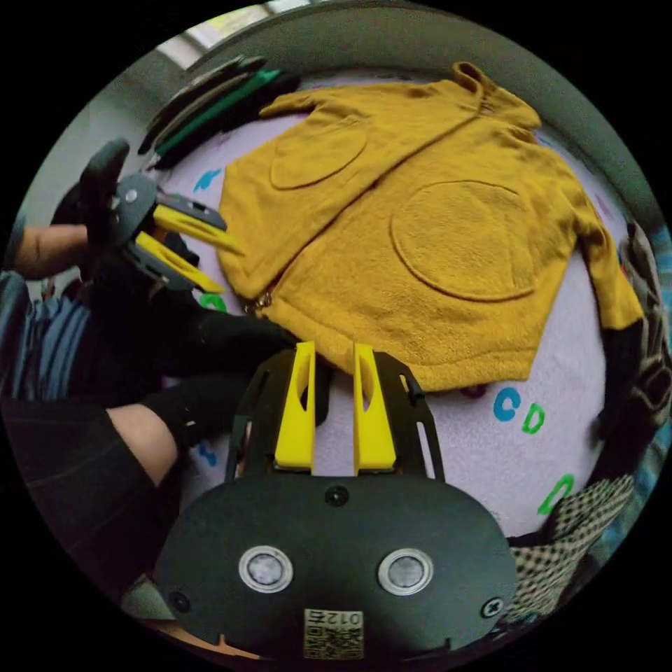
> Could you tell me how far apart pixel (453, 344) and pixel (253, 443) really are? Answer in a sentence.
My estimate is 161 mm.
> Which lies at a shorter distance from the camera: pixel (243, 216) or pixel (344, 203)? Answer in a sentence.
Pixel (344, 203) is closer.
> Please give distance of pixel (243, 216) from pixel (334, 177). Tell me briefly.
~128 mm
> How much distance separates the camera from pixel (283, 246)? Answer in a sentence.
It's 191 mm away.
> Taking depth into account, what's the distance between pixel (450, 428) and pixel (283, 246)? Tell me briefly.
Best guess: 252 mm.
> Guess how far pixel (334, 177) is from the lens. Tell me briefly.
Around 186 mm.
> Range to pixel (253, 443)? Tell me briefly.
Looks like 62 mm.
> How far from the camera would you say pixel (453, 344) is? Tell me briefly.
Maybe 151 mm.
